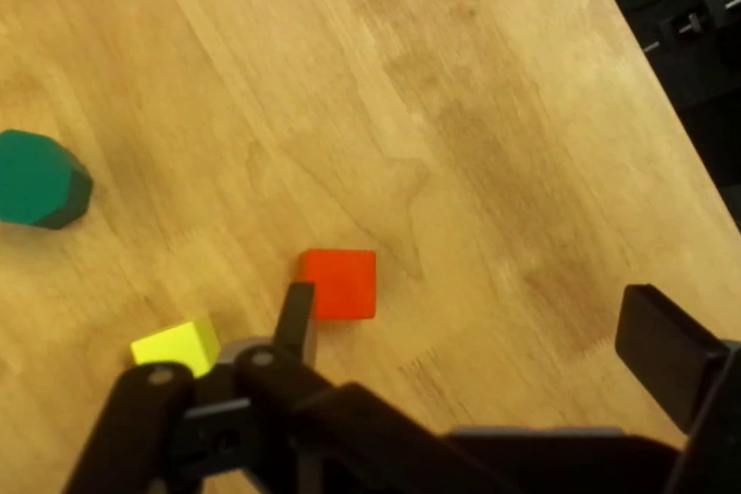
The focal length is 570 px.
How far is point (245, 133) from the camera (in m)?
0.29
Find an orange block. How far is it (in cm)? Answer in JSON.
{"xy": [342, 284], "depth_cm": 26.4}
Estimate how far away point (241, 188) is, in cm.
28.4
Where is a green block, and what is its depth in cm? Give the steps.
Position in the image: (20, 180)
Edge pixels: (20, 224), (38, 134)
Size in the image = sqrt((38 - 20)^2 + (224 - 134)^2) = 92 px
Real size: about 3.7 cm
Depth = focal length * real size / size in the image = 570 * 3.7 / 92 = 22.9 cm
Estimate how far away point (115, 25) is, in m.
0.28
